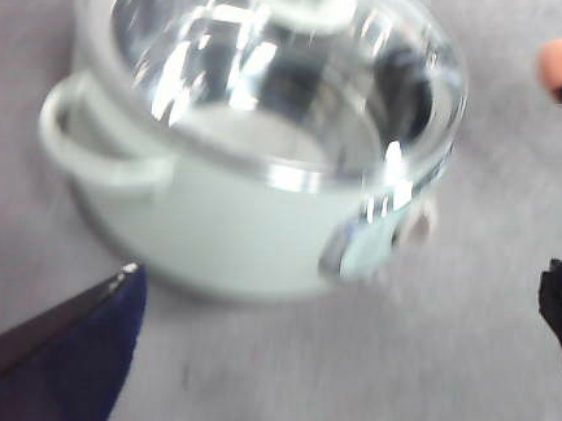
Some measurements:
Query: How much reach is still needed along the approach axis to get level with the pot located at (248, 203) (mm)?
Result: about 156 millimeters
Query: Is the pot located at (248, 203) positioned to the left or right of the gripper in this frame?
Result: left
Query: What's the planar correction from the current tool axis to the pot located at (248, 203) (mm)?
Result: left: 50 millimeters; down: 51 millimeters
